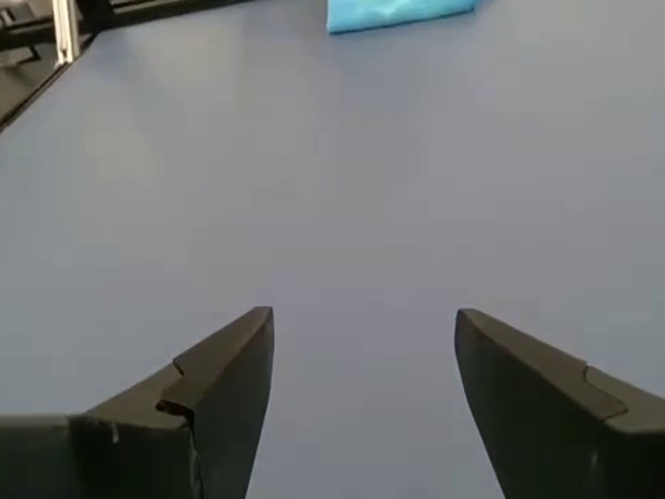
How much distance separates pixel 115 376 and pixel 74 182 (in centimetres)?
22.2

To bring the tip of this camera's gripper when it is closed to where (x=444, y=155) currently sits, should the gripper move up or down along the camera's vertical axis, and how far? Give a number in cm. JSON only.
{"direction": "up", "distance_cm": 8.2}

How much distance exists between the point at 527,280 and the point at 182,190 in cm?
23.6

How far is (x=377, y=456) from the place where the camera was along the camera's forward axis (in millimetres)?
156

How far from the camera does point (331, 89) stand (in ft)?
1.375

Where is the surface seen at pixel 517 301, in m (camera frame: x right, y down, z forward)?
(0.082, 0.023, 0.200)

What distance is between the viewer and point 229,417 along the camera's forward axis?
7.0 cm

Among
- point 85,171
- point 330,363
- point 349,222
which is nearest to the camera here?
point 330,363

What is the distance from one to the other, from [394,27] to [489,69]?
0.163 m

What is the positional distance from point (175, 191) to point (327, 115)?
0.143 m

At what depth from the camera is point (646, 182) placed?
24.9cm

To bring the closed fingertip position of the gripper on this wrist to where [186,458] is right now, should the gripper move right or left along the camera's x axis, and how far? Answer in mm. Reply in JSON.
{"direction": "left", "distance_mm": 26}

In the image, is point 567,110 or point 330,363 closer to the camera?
point 330,363

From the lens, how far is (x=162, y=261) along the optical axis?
25.9 centimetres

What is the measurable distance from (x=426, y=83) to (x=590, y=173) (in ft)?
0.592

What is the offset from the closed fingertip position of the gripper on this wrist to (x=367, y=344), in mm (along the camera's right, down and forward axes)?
(8, 22, 85)

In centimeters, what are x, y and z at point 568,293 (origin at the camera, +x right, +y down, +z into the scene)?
(10.4, 1.9, 19.9)

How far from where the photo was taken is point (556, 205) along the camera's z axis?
0.246m

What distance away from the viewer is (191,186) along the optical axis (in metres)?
0.323

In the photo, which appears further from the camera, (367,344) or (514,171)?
(514,171)

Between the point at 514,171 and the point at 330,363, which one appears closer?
the point at 330,363

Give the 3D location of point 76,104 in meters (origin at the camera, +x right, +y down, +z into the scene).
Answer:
(-0.290, -0.164, 0.496)

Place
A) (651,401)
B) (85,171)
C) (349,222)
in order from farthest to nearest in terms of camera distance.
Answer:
(85,171)
(349,222)
(651,401)

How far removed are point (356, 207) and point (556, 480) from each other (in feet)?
0.706

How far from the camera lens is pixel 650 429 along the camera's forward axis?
0.183 ft

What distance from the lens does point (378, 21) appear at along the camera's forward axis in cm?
49.4

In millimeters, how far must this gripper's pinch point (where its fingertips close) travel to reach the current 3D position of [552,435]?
49
